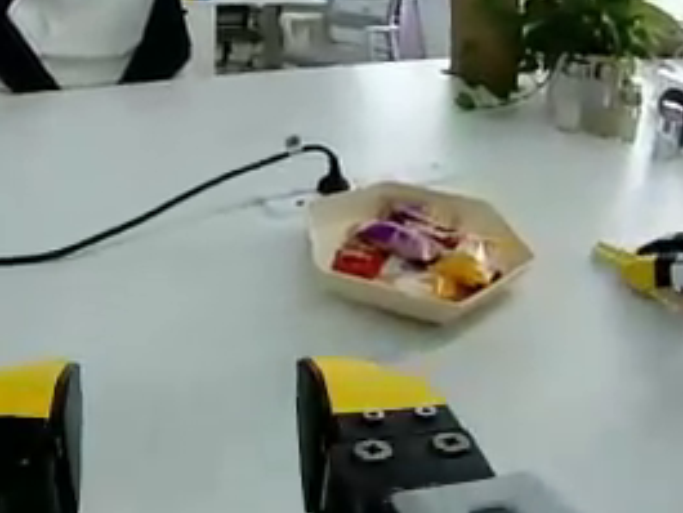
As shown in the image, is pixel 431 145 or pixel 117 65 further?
pixel 117 65

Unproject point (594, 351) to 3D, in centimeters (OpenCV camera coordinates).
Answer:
(20.6, 8.6, 40.2)

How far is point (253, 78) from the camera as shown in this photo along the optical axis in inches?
42.27

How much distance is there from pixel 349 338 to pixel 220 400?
0.109 metres

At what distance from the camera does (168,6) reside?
103.2cm

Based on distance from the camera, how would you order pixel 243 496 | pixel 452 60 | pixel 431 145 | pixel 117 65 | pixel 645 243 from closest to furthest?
pixel 243 496, pixel 645 243, pixel 431 145, pixel 117 65, pixel 452 60

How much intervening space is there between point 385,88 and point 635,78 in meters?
0.518

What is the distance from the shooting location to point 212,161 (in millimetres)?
664

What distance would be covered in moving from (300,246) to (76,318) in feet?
0.707

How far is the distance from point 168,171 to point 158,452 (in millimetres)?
412

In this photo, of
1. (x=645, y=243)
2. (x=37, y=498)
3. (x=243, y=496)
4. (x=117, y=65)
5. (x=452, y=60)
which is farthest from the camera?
(x=452, y=60)

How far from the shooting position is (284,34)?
2.700m

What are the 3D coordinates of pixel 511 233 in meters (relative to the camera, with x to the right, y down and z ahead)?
(0.162, -0.015, 0.499)

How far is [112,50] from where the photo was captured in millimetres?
987

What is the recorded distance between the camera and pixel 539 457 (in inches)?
12.26

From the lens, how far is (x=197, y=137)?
0.733 metres

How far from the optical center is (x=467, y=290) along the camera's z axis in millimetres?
426

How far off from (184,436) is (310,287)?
7.27 inches

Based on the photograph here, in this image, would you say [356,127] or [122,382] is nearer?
[122,382]

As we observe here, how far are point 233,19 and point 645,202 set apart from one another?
361.8 cm

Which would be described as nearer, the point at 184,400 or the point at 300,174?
the point at 184,400

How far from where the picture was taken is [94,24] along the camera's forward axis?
0.960m

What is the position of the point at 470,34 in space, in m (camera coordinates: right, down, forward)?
(0.304, -0.461, 1.105)
